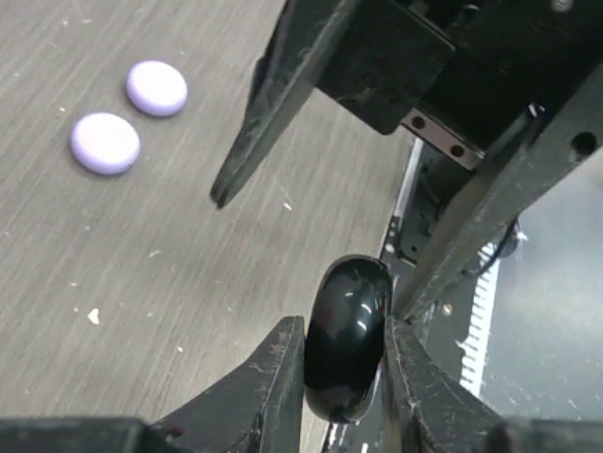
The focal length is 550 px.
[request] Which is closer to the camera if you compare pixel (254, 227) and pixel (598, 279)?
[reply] Pixel (254, 227)
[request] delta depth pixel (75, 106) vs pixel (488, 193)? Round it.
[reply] 29 centimetres
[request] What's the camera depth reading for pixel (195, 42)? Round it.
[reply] 53 centimetres
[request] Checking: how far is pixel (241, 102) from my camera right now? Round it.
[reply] 52 centimetres
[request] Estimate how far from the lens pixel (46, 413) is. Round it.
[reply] 35 centimetres
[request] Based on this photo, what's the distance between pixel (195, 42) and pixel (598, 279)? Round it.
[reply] 51 centimetres
